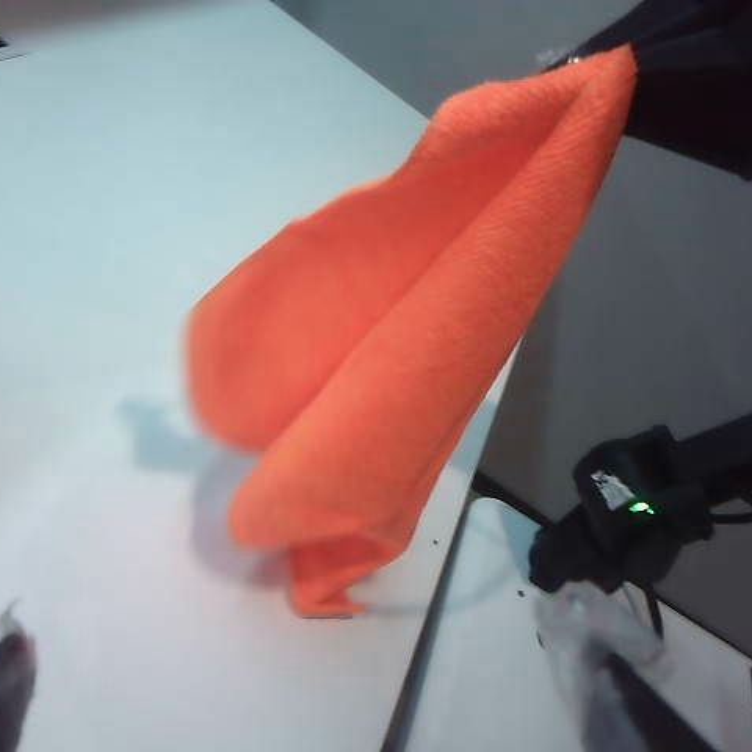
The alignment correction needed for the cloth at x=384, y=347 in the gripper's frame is 1.5cm to the right and 4.0cm down.
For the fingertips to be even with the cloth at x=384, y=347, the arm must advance 17.4cm.
